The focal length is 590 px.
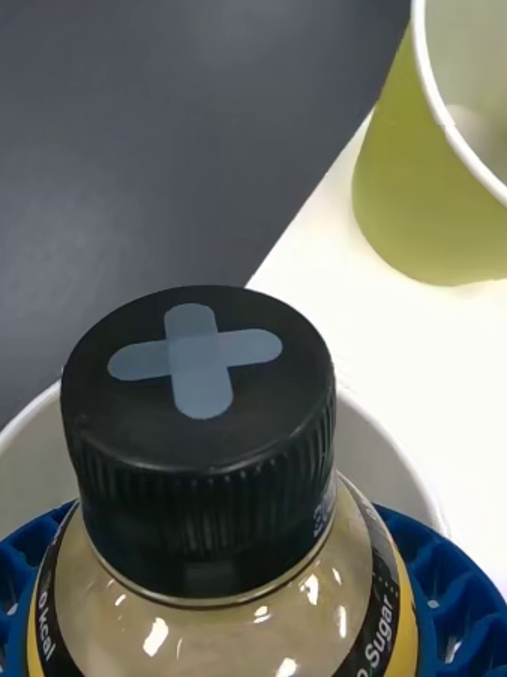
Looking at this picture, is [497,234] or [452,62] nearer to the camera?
[497,234]

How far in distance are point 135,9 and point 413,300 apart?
1.12 meters

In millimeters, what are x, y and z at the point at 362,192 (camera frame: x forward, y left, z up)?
(449, -82, 111)

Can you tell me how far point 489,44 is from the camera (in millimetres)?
400

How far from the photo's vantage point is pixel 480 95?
460 mm

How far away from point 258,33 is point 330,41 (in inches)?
6.22

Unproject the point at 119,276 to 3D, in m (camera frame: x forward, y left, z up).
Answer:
(1.207, 0.278, 0.128)

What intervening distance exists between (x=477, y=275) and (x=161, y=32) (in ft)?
3.67

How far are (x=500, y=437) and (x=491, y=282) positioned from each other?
0.13 meters

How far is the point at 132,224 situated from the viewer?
1221 mm

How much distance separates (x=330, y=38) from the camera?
4.163 ft

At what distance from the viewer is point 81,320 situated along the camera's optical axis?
1.20 meters

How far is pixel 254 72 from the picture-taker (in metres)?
1.26

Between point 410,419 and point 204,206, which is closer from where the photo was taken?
point 410,419

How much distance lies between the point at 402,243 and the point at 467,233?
0.311ft

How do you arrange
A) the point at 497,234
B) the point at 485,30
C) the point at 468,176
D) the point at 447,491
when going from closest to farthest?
the point at 468,176, the point at 497,234, the point at 485,30, the point at 447,491

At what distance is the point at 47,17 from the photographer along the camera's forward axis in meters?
1.27

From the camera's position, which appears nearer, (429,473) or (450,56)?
(450,56)

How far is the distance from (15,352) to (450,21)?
105.9 cm

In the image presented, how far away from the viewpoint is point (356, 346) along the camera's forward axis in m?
0.48

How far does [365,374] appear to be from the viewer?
479mm

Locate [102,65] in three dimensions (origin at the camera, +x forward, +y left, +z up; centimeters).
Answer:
(125.9, 33.1, 60.1)

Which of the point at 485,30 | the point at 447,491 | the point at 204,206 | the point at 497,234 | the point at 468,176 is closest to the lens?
the point at 468,176
